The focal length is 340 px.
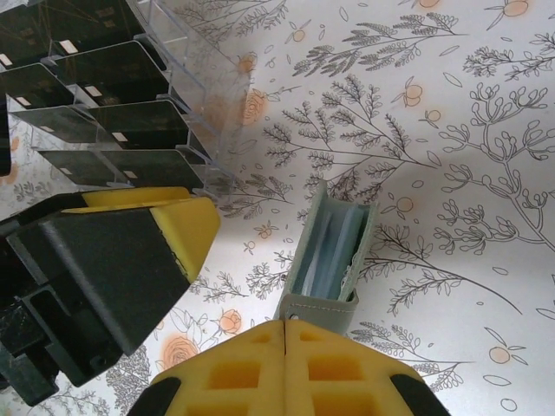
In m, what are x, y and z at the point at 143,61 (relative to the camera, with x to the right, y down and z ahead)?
(-0.081, -0.087, 0.199)

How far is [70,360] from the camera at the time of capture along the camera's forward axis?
0.124 metres

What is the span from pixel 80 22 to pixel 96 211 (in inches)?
5.98

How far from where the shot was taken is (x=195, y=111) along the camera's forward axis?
0.220m

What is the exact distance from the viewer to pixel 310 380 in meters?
0.062

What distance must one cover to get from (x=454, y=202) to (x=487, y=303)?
55mm

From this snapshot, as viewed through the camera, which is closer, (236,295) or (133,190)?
(133,190)

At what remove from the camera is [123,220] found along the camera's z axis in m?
0.124

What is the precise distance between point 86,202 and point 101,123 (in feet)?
0.288

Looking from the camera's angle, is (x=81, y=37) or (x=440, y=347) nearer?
(x=440, y=347)

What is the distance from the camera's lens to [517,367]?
0.163m

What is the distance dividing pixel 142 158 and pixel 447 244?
0.211 m

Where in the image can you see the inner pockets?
[334, 243]

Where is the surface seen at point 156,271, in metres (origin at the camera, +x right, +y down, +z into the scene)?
(-0.048, 0.025, 0.132)

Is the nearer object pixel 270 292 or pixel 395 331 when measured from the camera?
pixel 395 331

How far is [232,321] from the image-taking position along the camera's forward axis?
243 millimetres

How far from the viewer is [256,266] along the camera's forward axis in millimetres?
240

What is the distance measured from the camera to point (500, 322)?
0.554 feet
